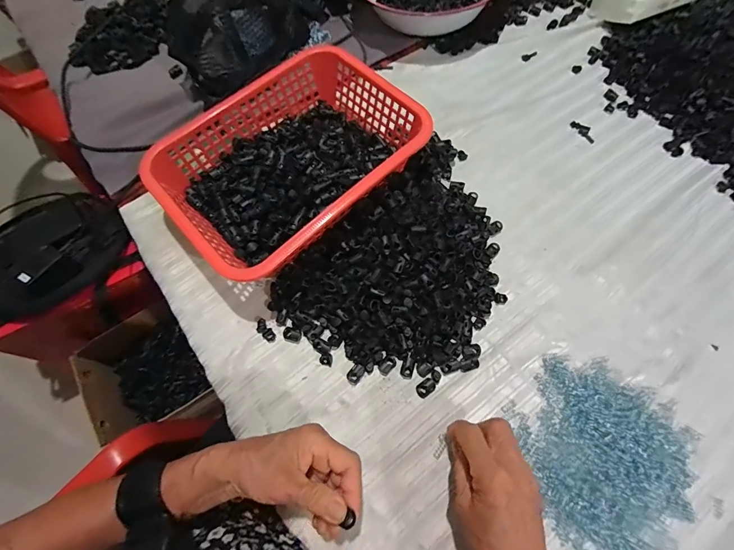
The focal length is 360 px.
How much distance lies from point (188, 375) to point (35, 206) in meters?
0.446

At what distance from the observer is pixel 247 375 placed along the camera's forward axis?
1.291 ft

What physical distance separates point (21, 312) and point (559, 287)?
842 mm

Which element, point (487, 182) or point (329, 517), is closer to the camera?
point (329, 517)

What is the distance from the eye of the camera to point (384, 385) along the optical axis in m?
0.394

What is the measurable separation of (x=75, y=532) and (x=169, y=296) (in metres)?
0.226

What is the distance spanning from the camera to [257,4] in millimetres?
579

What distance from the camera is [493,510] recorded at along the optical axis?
0.892 ft

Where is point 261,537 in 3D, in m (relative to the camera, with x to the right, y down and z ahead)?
(-0.093, 0.232, 0.319)

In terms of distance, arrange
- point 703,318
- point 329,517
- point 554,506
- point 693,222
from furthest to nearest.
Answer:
1. point 693,222
2. point 703,318
3. point 554,506
4. point 329,517

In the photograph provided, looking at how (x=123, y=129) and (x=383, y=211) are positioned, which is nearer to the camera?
(x=383, y=211)

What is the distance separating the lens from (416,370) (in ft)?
1.302

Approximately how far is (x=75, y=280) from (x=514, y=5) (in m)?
0.899

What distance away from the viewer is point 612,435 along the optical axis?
0.359 metres

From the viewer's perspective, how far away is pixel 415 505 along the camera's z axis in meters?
0.348

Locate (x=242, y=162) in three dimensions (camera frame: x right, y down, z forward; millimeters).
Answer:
(-159, -144, 463)

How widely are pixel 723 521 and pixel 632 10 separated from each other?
0.695m

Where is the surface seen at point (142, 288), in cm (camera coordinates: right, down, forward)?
(-43.8, 2.6, 70.6)

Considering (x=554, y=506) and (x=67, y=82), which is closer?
(x=554, y=506)

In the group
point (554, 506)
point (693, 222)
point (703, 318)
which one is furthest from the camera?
point (693, 222)

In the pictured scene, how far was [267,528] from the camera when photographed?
345mm

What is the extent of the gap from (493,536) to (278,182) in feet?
1.371

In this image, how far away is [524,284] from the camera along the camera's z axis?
440 mm
